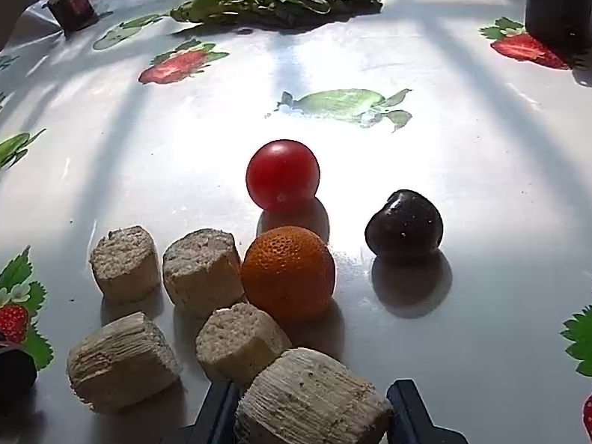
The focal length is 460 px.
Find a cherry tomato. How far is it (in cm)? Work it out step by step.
Location: (284, 171)
Endpoints: (246, 175), (319, 175)
Size in pixels = 319 - 246 = 73 px
True size ~ 2.7 cm
Depth = focal length * true size / size in pixels = 460 * 2.7 / 73 = 17.0 cm
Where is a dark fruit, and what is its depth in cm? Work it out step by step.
Location: (409, 228)
Endpoints: (383, 257), (431, 203)
Size in pixels = sqrt((431 - 383)**2 + (257 - 203)**2) = 72 px
True size ~ 2.4 cm
Depth = focal length * true size / size in pixels = 460 * 2.4 / 72 = 15.3 cm
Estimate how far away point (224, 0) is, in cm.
34.2
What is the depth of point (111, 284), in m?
0.15
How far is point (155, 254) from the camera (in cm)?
16.2
